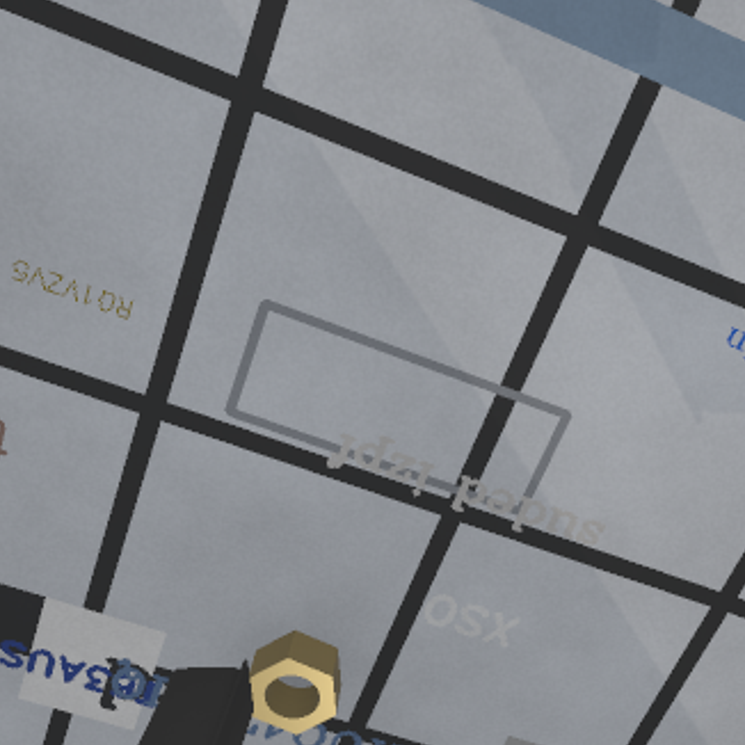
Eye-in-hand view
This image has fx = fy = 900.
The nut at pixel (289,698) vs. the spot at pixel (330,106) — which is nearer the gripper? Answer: the nut at pixel (289,698)
